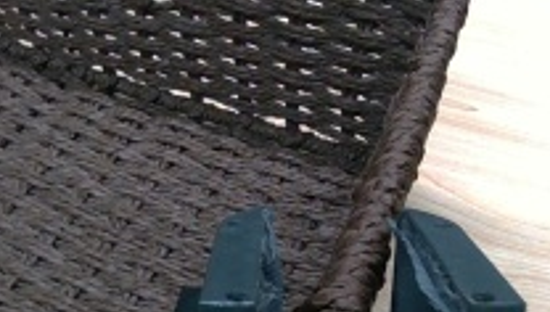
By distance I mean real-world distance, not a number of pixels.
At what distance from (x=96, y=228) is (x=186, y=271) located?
44mm

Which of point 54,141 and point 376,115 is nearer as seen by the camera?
point 376,115

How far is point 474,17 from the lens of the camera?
38.3cm

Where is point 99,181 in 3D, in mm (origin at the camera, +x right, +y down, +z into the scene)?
(-77, 11, 252)

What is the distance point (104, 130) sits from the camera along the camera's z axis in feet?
0.89

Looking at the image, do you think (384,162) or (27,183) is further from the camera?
(27,183)

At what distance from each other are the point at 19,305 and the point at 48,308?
11 mm

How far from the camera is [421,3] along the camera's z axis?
7.80 inches

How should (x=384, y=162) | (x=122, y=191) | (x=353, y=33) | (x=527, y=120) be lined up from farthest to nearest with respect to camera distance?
1. (x=527, y=120)
2. (x=122, y=191)
3. (x=353, y=33)
4. (x=384, y=162)

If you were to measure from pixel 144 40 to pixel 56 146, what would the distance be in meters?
0.06

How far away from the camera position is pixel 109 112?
0.28m

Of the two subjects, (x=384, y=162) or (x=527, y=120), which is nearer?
(x=384, y=162)

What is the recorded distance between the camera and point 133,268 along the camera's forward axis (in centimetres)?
22.2

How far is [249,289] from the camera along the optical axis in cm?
7.6

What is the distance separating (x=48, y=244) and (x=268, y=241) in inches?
6.41

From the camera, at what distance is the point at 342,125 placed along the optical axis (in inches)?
9.48

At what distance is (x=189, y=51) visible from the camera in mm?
252

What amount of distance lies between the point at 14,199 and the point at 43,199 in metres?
0.01

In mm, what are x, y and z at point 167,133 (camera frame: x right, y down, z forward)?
(-49, -10, 269)

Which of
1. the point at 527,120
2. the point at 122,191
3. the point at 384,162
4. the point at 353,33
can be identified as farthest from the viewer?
the point at 527,120

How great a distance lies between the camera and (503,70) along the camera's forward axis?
0.34m

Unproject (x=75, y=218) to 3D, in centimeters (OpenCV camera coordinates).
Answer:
(-8.3, 2.6, 23.9)

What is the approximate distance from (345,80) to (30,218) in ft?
0.46
